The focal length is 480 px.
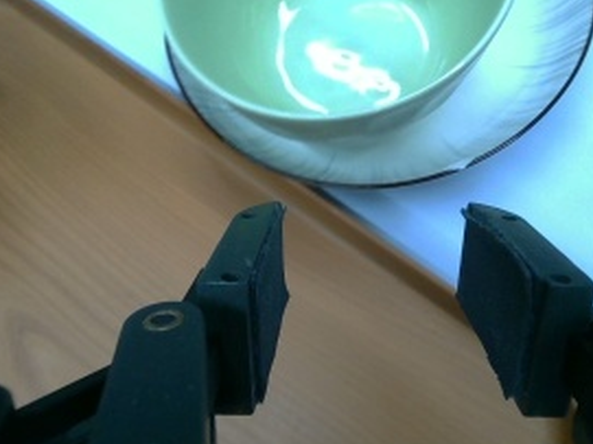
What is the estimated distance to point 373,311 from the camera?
0.188 m

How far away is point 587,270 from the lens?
17.9cm

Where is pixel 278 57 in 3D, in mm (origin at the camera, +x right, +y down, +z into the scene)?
(-8, -77, 225)

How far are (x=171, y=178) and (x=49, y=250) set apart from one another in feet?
0.212

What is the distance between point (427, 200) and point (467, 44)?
0.224 feet

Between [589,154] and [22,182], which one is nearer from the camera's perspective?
[589,154]

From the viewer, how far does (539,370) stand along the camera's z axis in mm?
75

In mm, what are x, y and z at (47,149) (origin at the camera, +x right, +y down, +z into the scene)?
(-121, -35, 241)

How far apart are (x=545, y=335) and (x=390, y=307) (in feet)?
0.379

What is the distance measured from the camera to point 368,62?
217mm

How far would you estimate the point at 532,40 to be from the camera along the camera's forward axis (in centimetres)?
19.7

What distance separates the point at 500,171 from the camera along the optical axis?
195 millimetres

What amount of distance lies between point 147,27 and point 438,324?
20.6 cm

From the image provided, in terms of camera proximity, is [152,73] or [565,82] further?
[152,73]

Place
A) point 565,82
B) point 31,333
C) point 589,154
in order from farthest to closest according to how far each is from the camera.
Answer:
point 31,333, point 589,154, point 565,82

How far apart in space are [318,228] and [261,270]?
0.396 ft

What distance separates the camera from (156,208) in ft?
0.722

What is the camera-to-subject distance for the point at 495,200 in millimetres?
193

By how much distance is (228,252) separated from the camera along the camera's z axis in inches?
3.37

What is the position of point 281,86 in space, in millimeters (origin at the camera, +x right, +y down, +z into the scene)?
(-7, -63, 220)

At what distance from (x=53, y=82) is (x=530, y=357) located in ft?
0.843

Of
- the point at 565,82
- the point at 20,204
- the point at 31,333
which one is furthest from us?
the point at 20,204
